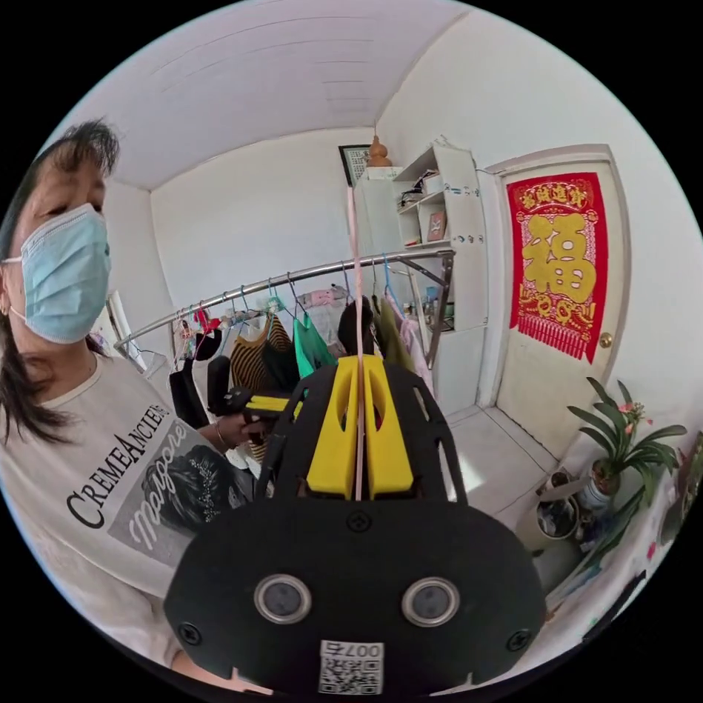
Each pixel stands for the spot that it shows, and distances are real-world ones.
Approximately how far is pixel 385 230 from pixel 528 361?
6.073ft

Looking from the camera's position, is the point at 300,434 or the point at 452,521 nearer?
the point at 452,521

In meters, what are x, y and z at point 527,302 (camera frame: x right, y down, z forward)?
(1.284, -0.374, 1.182)

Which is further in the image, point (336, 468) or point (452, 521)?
point (336, 468)

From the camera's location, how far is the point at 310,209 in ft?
7.656

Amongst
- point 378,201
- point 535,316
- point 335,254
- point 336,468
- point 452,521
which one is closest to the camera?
point 452,521

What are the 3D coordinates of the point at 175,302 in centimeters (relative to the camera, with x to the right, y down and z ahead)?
(-257.2, -74.6, 236.0)

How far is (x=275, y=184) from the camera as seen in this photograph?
2.124 metres

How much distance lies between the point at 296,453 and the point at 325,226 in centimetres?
293.0

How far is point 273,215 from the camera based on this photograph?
7.471ft

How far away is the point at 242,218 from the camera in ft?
7.223

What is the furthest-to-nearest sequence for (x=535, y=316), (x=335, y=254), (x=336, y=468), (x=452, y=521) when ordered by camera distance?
(x=335, y=254), (x=535, y=316), (x=336, y=468), (x=452, y=521)

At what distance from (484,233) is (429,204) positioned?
1.908 feet

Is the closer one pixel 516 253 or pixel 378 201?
pixel 516 253

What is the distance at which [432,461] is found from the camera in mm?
61

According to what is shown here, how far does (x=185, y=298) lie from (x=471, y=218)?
11.414 ft

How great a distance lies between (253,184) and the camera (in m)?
2.055

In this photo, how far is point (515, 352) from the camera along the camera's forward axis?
4.569ft

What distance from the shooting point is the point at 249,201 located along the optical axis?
213.9 cm

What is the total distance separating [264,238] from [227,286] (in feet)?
2.651

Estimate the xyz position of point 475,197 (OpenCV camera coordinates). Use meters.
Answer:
(0.959, -1.207, 1.188)

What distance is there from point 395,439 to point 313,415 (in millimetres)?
33

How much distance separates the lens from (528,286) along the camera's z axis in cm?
113.7
